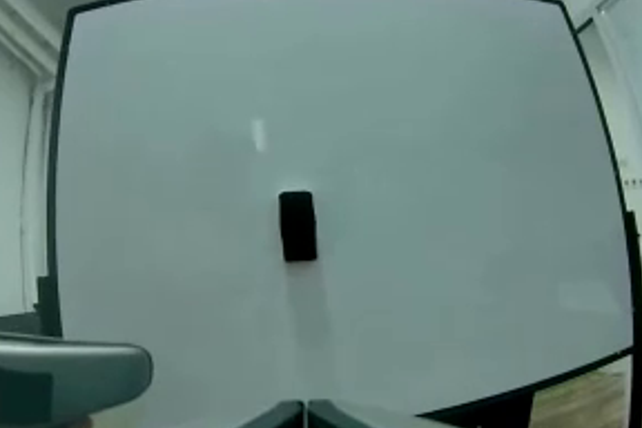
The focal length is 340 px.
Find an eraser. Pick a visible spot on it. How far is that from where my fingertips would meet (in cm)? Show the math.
Where the fingertips would meet: at (278, 393), depth ≈ 10.7 cm
Eraser: at (295, 226), depth ≈ 50.4 cm
Forward = object depth − fingertip depth = 50.4 − 10.7 = 39.7 cm
Right of the fingertips ≈ 0.1 cm
Down from the fingertips ≈ -6.6 cm
Distance = √(forward² + right² + down²) = √(39.7² + 0.1² + (-6.6)²) = 40.2 cm
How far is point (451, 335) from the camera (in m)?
0.530
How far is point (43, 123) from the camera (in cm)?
216.6
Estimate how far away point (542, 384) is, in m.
0.529
